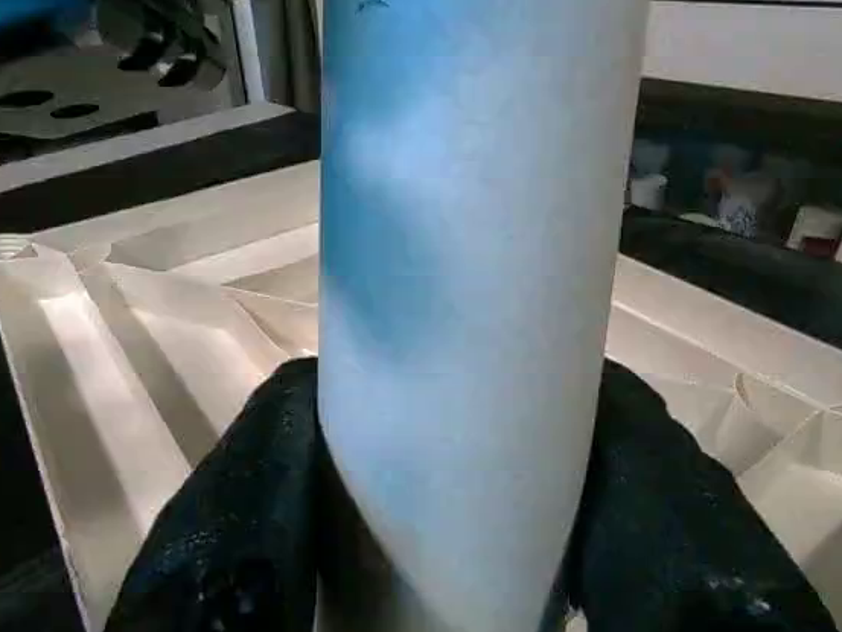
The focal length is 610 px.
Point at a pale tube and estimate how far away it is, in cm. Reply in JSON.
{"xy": [480, 79], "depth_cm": 6.4}
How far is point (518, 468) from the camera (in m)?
0.075
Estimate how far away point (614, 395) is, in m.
0.091
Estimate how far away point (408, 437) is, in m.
0.075
